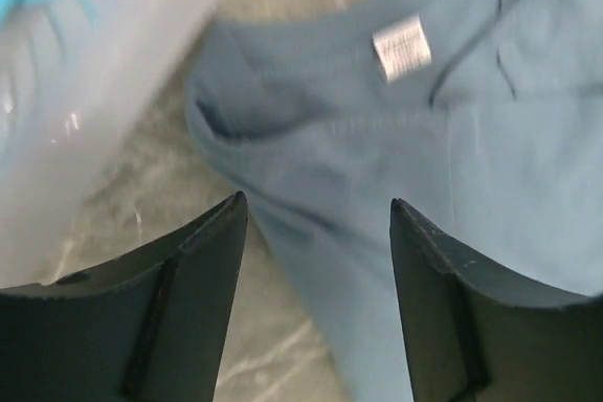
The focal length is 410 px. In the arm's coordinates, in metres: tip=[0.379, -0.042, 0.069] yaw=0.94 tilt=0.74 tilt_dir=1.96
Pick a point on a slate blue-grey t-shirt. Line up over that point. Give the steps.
Slate blue-grey t-shirt: pixel (485, 112)
Spot straight below the gripper: (272, 165)
Error right in the image: about 0.128 m
Error up in the image: about 0.019 m
Image right, in the arm's axes = (cos(yaw), sin(yaw)) = (cos(0.94), sin(0.94)) = (0.590, 0.808)
Image up, in the arm's axes = (-sin(yaw), cos(yaw)) = (-0.808, 0.590)
Move = error right * image right + error up * image up = 0.128 * (0.590, 0.808) + 0.019 * (-0.808, 0.590) = (0.060, 0.115) m
Target = tip + move = (0.379, -0.042) + (0.060, 0.115) = (0.439, 0.073) m
Distance to move = sqrt(0.060^2 + 0.115^2) = 0.130 m
Lined up to begin with (within 0.02 m)? 0.130 >= 0.02, so no
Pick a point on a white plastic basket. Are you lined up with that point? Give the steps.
White plastic basket: pixel (87, 58)
Spot straight below the gripper: (272, 165)
Error right in the image: about -0.072 m
Error up in the image: about 0.051 m
Image right, in the arm's axes = (cos(yaw), sin(yaw)) = (cos(0.94), sin(0.94)) = (0.590, 0.808)
Image up, in the arm's axes = (-sin(yaw), cos(yaw)) = (-0.808, 0.590)
Move = error right * image right + error up * image up = -0.072 * (0.590, 0.808) + 0.051 * (-0.808, 0.590) = (-0.084, -0.028) m
Target = tip + move = (0.379, -0.042) + (-0.084, -0.028) = (0.295, -0.070) m
Distance to move = sqrt((-0.084)^2 + (-0.028)^2) = 0.089 m
Lined up (within 0.02 m)? 0.089 >= 0.02, so no
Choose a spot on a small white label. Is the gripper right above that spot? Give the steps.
Small white label: pixel (401, 45)
Spot straight below the gripper: (272, 165)
Error right in the image: about 0.065 m
Error up in the image: about 0.057 m
Image right, in the arm's axes = (cos(yaw), sin(yaw)) = (cos(0.94), sin(0.94)) = (0.590, 0.808)
Image up, in the arm's axes = (-sin(yaw), cos(yaw)) = (-0.808, 0.590)
Move = error right * image right + error up * image up = 0.065 * (0.590, 0.808) + 0.057 * (-0.808, 0.590) = (-0.008, 0.086) m
Target = tip + move = (0.379, -0.042) + (-0.008, 0.086) = (0.371, 0.044) m
Distance to move = sqrt((-0.008)^2 + 0.086^2) = 0.086 m
Lined up (within 0.02 m)? 0.086 >= 0.02, so no
